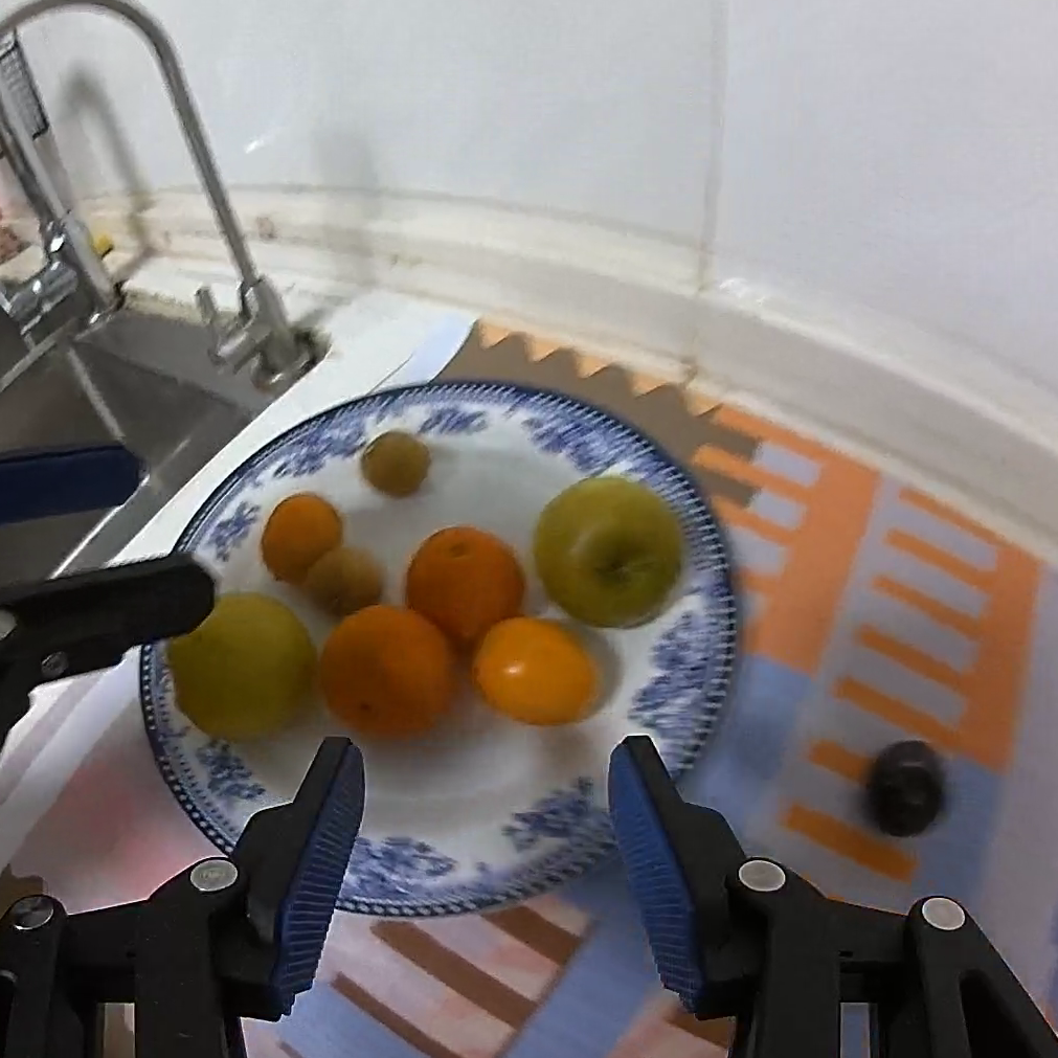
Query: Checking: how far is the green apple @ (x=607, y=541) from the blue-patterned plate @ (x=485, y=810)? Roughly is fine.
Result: approximately 88 millimetres
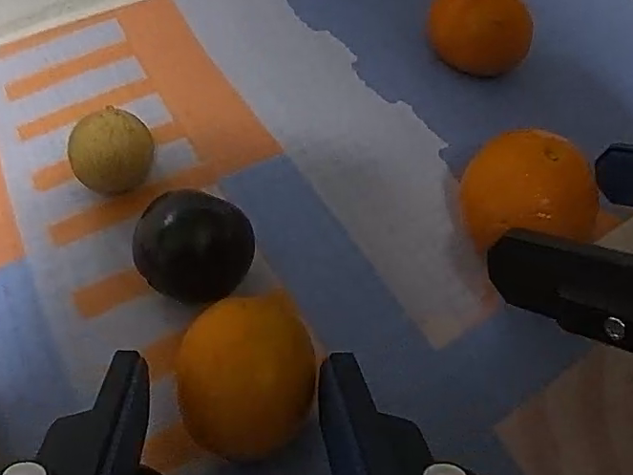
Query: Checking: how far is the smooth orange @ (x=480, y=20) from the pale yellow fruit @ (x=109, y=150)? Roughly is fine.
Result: approximately 137 millimetres
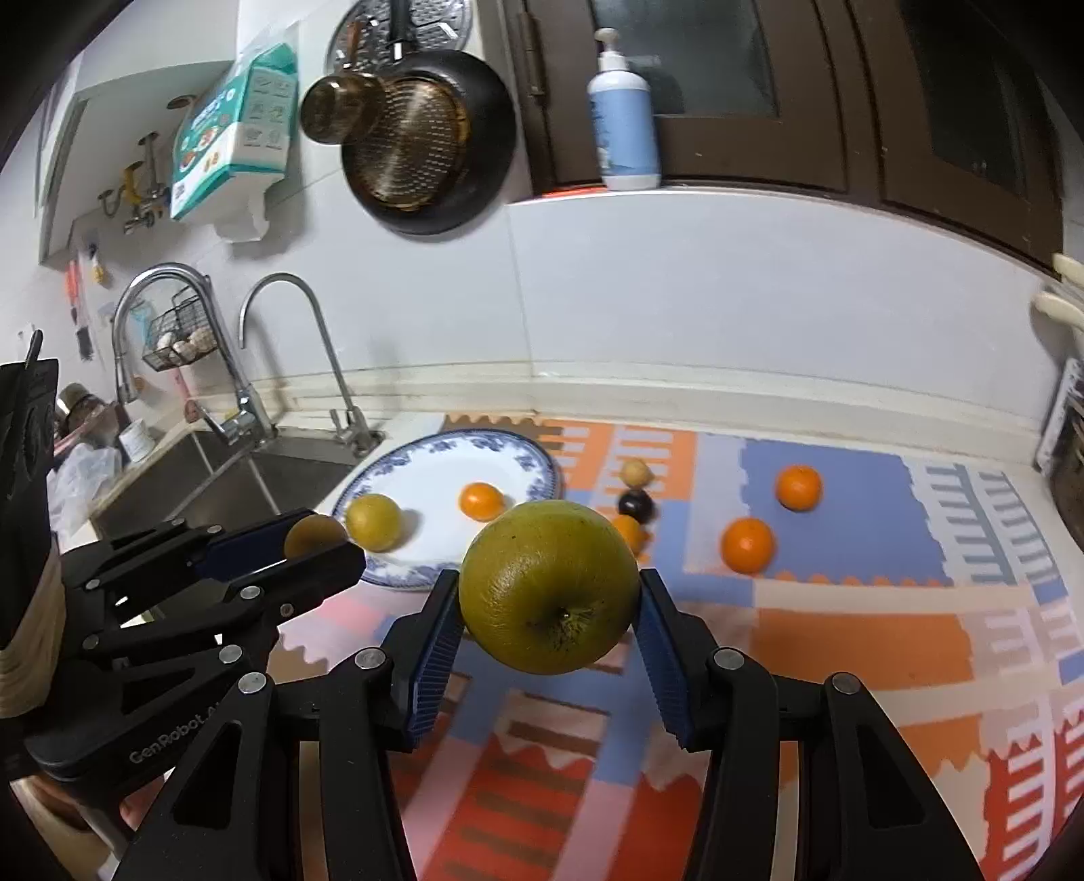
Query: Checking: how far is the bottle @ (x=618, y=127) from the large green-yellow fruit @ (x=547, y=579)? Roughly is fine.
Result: approximately 408 millimetres
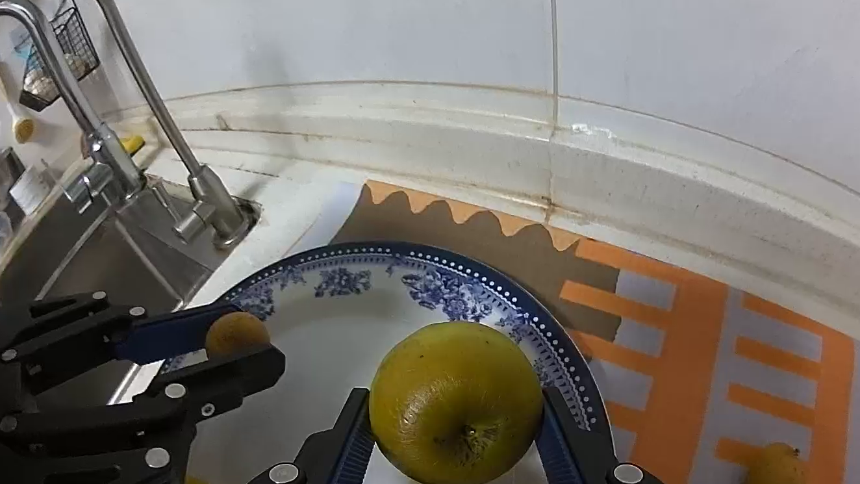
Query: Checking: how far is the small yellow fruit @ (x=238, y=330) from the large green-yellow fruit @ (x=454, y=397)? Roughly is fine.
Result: approximately 99 millimetres
